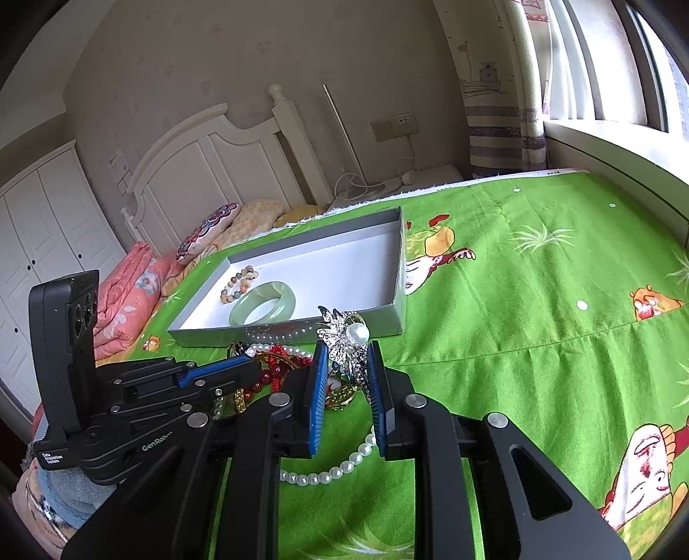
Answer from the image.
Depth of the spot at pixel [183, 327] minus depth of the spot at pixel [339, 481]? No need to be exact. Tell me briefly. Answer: The gap is 185 mm.
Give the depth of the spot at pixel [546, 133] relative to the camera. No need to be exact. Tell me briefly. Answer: Approximately 364 mm.
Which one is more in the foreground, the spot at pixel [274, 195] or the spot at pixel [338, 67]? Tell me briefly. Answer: The spot at pixel [338, 67] is nearer the lens.
